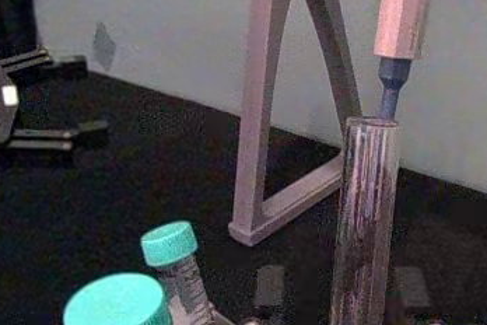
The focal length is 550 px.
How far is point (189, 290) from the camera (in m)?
0.230
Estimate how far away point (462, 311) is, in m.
0.345
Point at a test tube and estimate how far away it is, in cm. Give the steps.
Location: (371, 139)
Opposite edges: (334, 256), (388, 261)
Size in pixels = √((388 − 334)² + (261 − 256)²) = 54 px
Physical size ≈ 1.8 cm
Distance = focal length × physical size / size in pixels = 550 × 1.8 / 54 = 18.3 cm
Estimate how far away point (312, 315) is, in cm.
35.0
